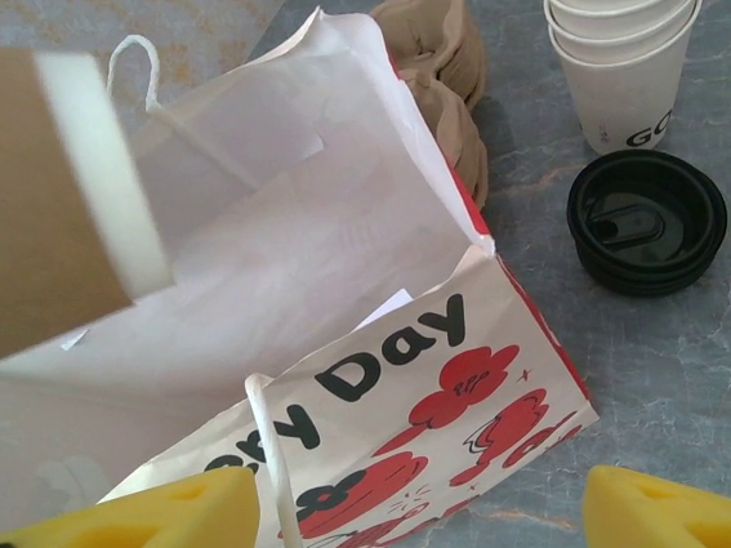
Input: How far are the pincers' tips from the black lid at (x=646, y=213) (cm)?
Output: 28.4
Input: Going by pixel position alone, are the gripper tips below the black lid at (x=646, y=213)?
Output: yes
